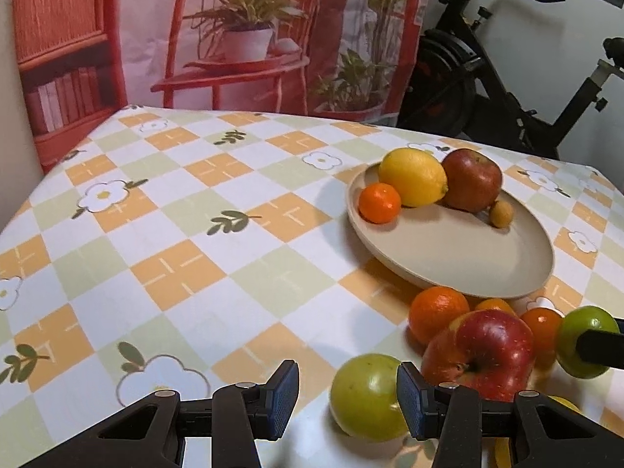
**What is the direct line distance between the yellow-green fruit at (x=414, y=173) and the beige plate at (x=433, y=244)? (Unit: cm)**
6.5cm

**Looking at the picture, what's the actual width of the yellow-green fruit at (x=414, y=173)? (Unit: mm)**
61mm

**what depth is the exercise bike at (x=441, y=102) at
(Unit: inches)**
50.6in

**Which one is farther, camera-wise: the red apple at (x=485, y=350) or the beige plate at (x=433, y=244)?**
The beige plate

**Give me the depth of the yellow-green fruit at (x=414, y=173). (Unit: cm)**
30.9cm

